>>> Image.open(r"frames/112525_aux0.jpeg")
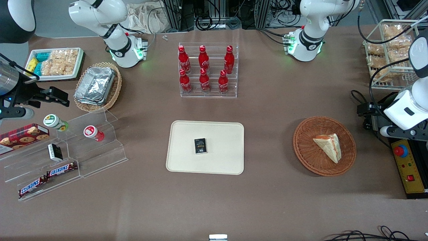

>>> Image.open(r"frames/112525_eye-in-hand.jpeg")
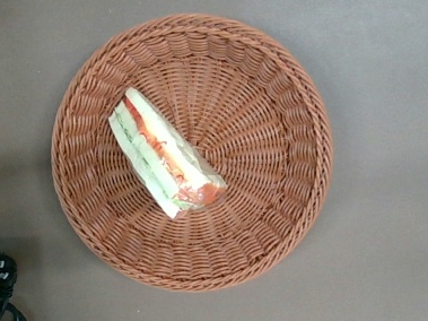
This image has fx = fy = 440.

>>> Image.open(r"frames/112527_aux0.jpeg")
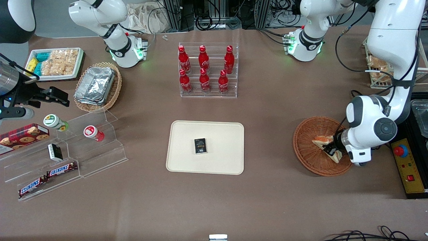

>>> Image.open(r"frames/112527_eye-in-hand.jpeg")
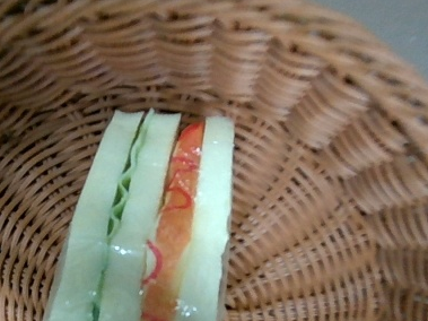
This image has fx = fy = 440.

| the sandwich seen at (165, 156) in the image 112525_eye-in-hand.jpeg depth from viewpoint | 41.0 centimeters |
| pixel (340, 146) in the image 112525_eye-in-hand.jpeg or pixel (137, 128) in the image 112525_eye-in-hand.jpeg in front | pixel (137, 128) in the image 112525_eye-in-hand.jpeg |
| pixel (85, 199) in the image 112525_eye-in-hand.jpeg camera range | 48.3 centimeters |
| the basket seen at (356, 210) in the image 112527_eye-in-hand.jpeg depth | 19.8 centimeters |
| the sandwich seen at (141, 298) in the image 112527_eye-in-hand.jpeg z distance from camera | 12.4 centimeters |
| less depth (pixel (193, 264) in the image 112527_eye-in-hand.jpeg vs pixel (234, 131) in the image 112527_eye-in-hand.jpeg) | pixel (193, 264) in the image 112527_eye-in-hand.jpeg |
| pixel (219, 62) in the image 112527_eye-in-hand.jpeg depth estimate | 16.7 centimeters |
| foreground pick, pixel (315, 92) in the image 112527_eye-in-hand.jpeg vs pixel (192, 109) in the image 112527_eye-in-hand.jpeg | pixel (315, 92) in the image 112527_eye-in-hand.jpeg |
